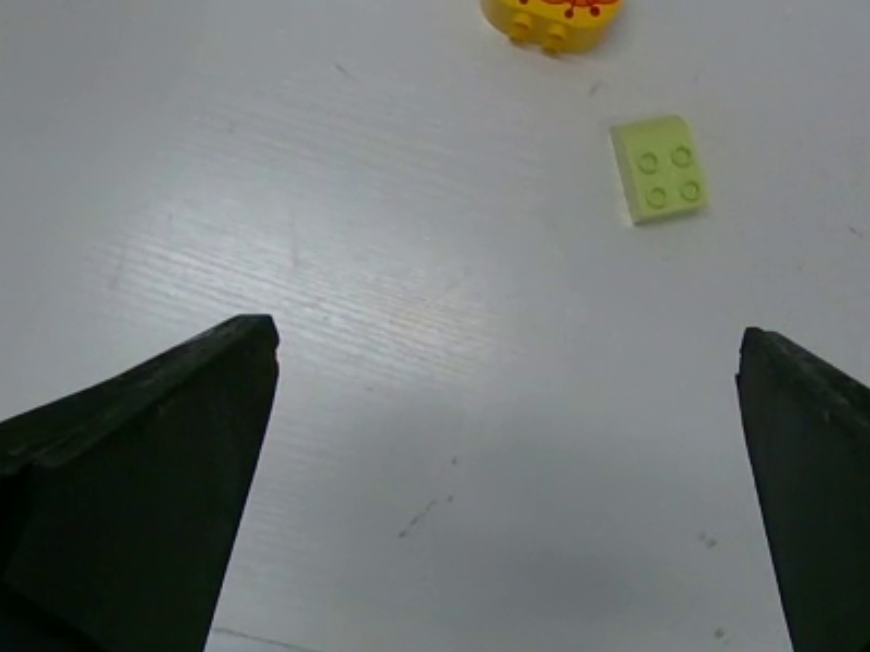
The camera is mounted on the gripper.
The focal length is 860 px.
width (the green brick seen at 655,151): 35 millimeters
